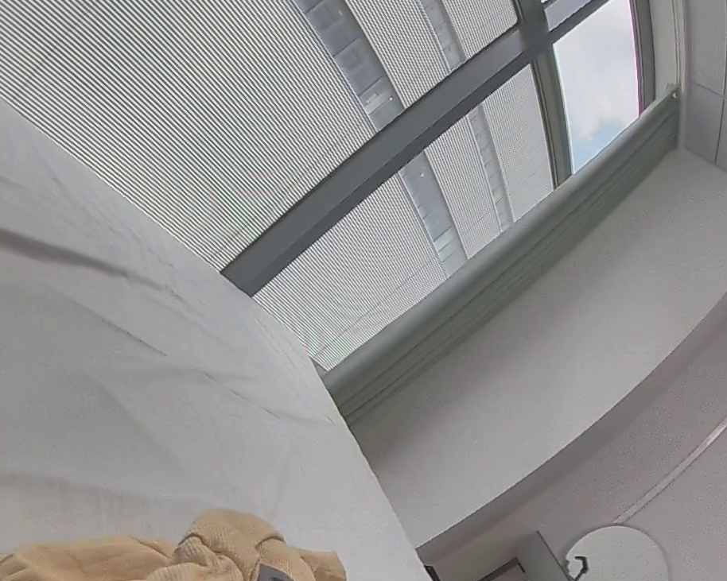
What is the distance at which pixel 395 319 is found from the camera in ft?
6.66

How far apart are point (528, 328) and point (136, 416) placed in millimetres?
2136

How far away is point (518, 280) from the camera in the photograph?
2.22 metres

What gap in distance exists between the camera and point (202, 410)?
1.909 feet

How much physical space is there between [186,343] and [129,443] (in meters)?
0.34

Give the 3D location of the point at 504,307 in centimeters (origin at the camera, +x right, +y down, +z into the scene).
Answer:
(77.2, 7.7, 230.4)

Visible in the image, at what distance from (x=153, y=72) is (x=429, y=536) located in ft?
7.19

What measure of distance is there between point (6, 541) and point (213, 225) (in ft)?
4.34

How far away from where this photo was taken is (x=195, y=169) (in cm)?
124.8

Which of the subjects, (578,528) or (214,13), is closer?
(214,13)

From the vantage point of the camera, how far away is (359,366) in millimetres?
1976

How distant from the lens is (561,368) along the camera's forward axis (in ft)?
6.75

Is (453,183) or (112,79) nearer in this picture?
(112,79)

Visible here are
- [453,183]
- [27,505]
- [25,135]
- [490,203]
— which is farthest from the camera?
[490,203]

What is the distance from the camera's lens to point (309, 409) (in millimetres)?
1135

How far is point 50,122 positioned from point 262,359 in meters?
0.90

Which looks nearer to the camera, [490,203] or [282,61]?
[282,61]

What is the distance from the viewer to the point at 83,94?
916 mm

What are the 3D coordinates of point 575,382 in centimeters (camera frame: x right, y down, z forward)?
(106.3, 41.4, 199.7)

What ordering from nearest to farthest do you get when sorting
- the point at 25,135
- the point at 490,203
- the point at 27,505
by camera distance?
the point at 27,505 < the point at 25,135 < the point at 490,203

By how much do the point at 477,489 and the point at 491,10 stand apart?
205.3cm

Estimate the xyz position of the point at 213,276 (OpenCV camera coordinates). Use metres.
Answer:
(-0.468, -0.054, 1.257)

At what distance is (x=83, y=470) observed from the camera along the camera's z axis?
0.29 m
